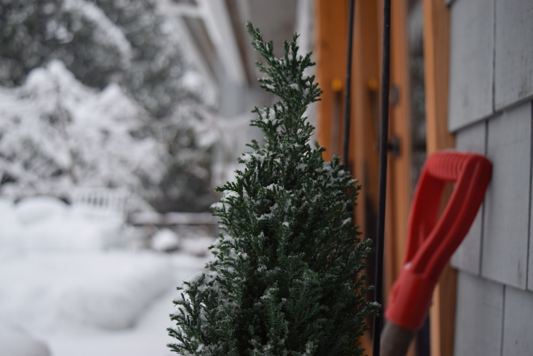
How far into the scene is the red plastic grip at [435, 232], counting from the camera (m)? about 0.613 m
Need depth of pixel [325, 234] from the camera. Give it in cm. about 49.0 cm
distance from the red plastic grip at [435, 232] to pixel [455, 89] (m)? about 0.171 m
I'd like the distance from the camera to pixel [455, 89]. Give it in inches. about 26.3 in
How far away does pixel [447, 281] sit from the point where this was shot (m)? about 0.683 m
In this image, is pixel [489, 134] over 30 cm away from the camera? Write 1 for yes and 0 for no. 1
